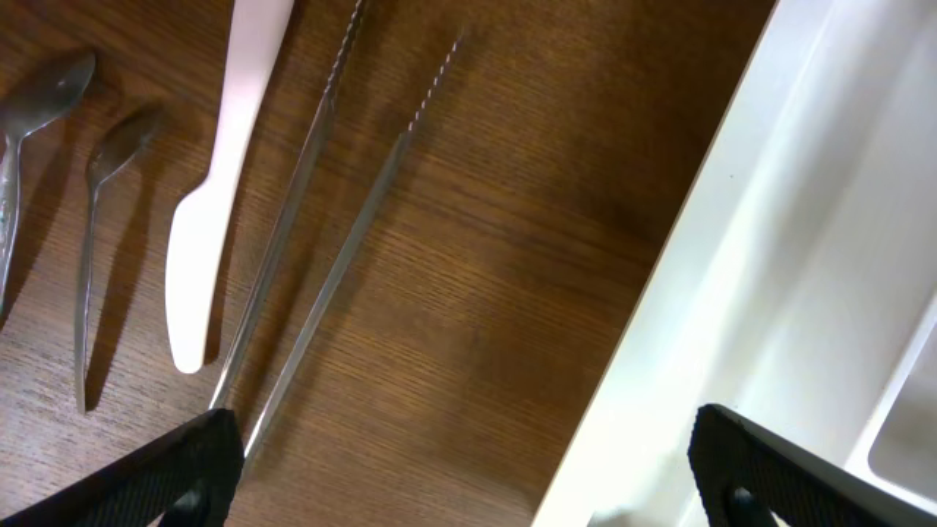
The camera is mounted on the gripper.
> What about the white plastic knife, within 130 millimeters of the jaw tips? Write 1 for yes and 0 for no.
0
